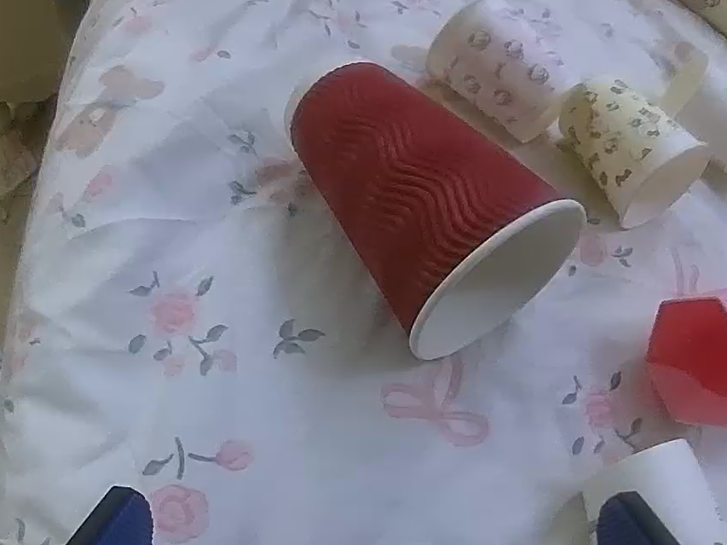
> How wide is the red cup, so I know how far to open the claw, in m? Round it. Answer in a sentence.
It's about 0.07 m across.
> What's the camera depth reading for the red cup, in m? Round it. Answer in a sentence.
That's 0.17 m.
